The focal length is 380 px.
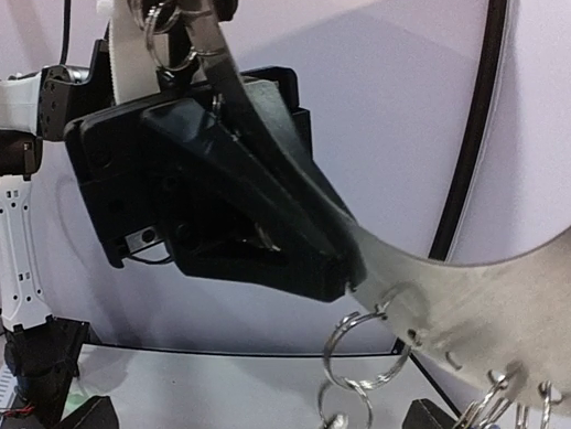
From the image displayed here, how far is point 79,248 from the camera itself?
61.4 centimetres

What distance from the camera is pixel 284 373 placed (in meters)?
0.674

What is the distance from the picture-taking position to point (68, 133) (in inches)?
4.50

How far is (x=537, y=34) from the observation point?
0.599 meters

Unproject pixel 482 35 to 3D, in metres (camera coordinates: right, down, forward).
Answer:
(0.443, -0.400, 0.706)

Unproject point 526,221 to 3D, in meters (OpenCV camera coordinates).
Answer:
(0.461, 0.008, 0.624)

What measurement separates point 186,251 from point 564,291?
0.120 metres

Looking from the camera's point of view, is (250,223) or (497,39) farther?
(497,39)

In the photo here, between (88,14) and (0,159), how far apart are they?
29.7 cm

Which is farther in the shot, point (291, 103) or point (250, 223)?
point (291, 103)

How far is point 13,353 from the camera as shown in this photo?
0.369m

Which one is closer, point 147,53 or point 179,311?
point 147,53

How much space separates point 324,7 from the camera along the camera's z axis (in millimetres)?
605

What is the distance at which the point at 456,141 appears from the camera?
2.574ft

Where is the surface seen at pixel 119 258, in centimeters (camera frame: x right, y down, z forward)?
(-6.8, 1.8, 14.4)

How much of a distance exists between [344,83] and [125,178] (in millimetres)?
608

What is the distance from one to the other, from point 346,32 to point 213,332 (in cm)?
63.7

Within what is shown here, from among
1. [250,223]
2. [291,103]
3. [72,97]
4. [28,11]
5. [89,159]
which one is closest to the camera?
[89,159]

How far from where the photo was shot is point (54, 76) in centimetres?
22.2

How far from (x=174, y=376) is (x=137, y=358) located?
0.080 meters

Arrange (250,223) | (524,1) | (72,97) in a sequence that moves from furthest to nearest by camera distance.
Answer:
(524,1) → (72,97) → (250,223)

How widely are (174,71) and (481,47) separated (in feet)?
2.682

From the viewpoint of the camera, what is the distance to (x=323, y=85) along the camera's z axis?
2.149 feet
